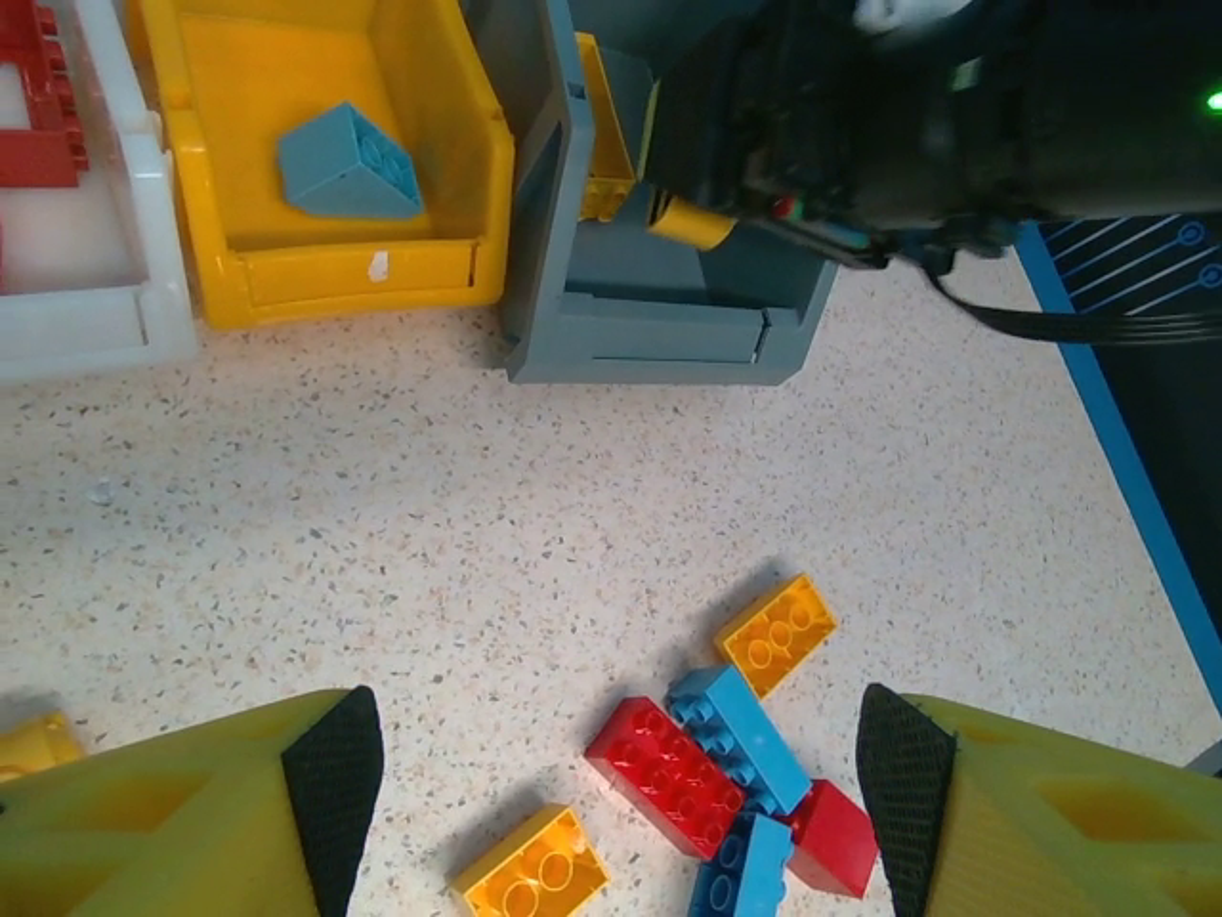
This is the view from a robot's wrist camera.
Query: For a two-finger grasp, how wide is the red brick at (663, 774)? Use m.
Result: Approximately 0.035 m
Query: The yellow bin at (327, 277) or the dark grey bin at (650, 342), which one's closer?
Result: The yellow bin
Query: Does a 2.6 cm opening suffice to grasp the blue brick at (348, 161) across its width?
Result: No
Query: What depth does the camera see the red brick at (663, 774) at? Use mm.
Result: Approximately 300 mm
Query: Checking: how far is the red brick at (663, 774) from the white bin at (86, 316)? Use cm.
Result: Approximately 26.5 cm
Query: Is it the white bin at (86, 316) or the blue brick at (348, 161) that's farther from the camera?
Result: The blue brick
